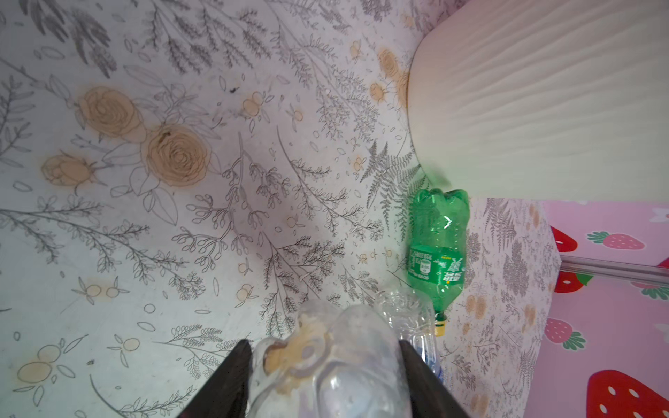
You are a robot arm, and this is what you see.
The distance from the camera to the point at (198, 47) is 0.167 m.
The real-world distance between the point at (53, 191) and the point at (77, 271) is approximately 0.045 m.
In camera coordinates, the point at (403, 210) has a depth of 0.295 m.
From where the picture was taken, the point at (77, 271) is about 0.138 m away.
Measured from the camera, the point at (53, 191) is 0.132 m away.
A string stretched from the point at (262, 104) to the point at (403, 210) would measure 0.198 m.
The estimated distance from the point at (198, 47) to the point at (228, 231) is 0.126 m.
The depth of the point at (230, 209) is 0.183 m.
